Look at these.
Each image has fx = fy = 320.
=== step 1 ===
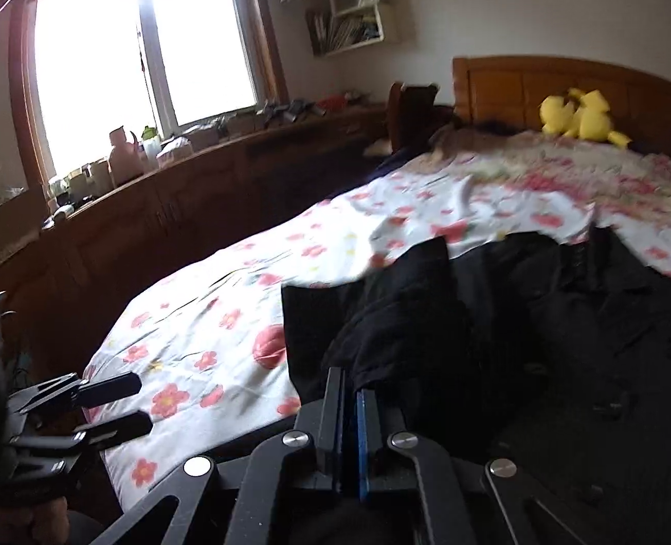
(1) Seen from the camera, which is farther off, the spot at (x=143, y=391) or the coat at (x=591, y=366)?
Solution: spot at (x=143, y=391)
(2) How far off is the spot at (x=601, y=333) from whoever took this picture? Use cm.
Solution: 25.5
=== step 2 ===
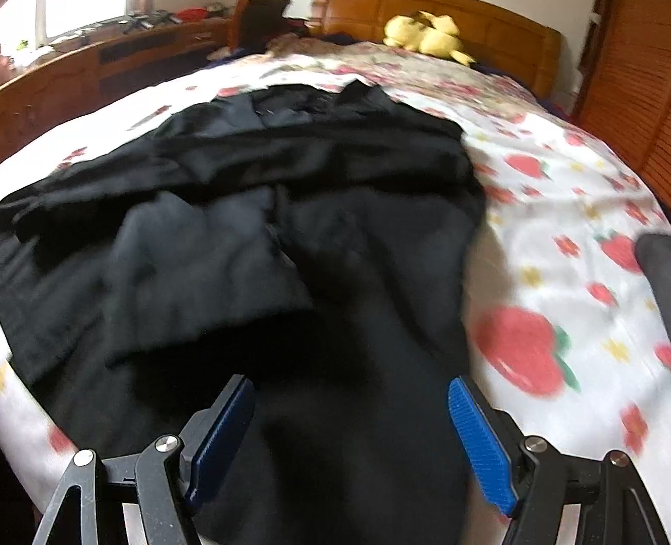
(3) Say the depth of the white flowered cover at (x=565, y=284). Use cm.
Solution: 22.6
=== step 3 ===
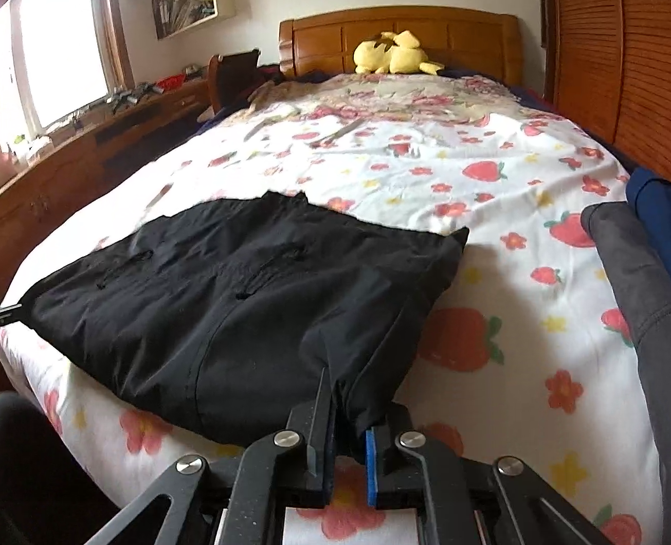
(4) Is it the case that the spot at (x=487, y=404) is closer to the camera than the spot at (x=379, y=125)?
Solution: Yes.
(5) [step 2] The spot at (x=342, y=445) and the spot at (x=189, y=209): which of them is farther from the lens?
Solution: spot at (x=189, y=209)
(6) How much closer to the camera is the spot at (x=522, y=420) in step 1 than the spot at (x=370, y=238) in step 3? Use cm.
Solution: 9.0
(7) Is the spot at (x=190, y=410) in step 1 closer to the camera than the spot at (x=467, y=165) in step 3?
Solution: Yes.
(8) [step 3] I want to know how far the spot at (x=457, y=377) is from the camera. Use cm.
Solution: 21.1
